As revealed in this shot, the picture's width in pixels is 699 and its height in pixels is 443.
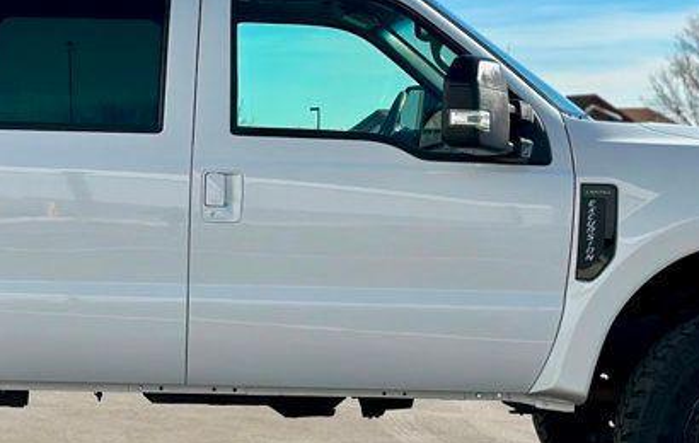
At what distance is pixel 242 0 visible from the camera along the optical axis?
7138 mm

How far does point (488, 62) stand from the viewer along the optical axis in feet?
22.3

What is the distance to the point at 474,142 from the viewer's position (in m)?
6.80

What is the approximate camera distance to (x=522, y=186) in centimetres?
698

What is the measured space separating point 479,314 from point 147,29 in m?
1.64

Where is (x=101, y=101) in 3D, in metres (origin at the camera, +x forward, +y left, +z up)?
(6.96, 0.93, 0.45)

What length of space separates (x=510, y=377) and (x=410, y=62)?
4.07ft

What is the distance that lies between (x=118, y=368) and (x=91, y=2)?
1.40m

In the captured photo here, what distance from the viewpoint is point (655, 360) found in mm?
7013

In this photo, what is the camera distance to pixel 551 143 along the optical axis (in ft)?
23.0

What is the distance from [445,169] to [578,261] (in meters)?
0.60

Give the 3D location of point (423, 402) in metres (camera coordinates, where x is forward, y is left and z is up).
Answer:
(12.59, -0.49, -1.21)

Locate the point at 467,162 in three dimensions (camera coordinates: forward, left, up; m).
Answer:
(6.96, -0.43, 0.22)

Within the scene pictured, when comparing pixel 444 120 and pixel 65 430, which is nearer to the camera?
pixel 444 120

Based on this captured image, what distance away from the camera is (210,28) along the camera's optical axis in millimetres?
7053

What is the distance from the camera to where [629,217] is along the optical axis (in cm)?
703

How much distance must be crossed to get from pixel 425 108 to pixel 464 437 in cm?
408

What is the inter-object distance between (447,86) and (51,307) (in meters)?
1.66

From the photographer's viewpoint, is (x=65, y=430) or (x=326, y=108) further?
(x=65, y=430)

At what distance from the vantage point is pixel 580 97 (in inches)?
1737
